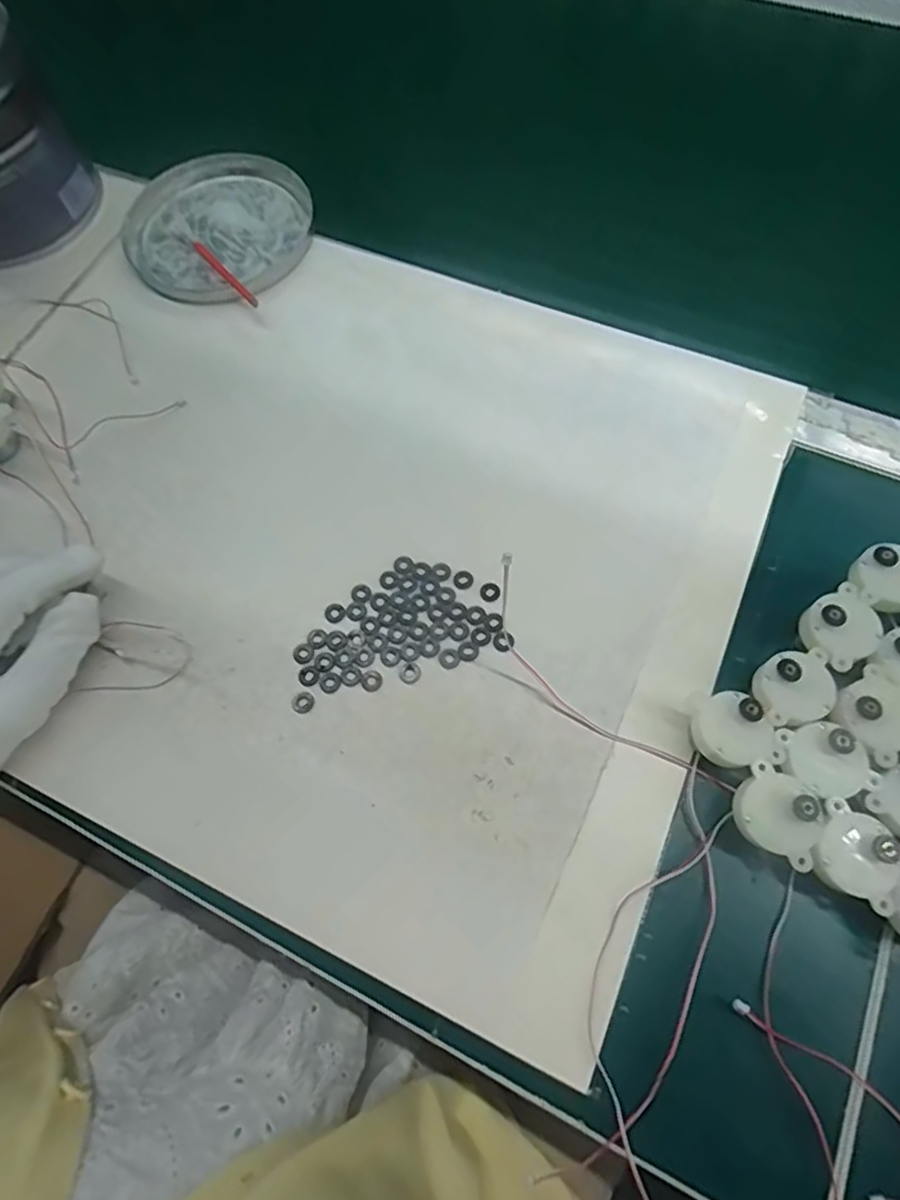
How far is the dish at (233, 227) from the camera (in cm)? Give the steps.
Edge pixels: (122, 229), (311, 229)
Actual size ≈ 13.2 cm
Size in the image = 311 − 122 = 189 px
Focal length ≈ 620 px
Depth = focal length × actual size / size in the image = 620 × 13.2 / 189 = 43.3 cm
